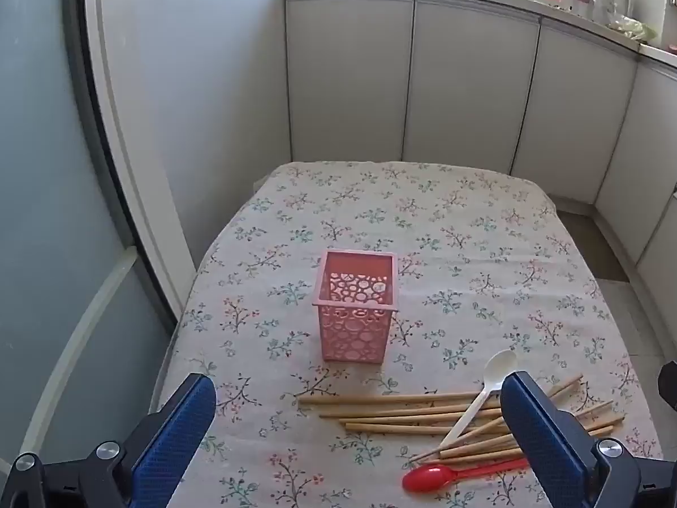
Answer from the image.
**Question:** Taking the white spoon @ 503,362 as reference, does the pink perforated utensil holder @ 356,326 lie to the right or left of it in the picture?
**Answer:** Left

**Question:** Work out the camera-relative left/right, up/down and forward/back move that takes the pink perforated utensil holder @ 356,326 to the spot where the red plastic spoon @ 431,477 is. Answer in centimeters.
**Answer:** 6.9cm to the right, 13.6cm down, 6.0cm back

**Question:** With the white spoon @ 503,362 as the fixed target, is the red plastic spoon @ 431,477 moved down or up in the image?
**Answer:** Up

**Question:** Is the pink perforated utensil holder @ 356,326 too wide to fit between the fingers when they open to 13cm? (yes/no)
**Answer:** No

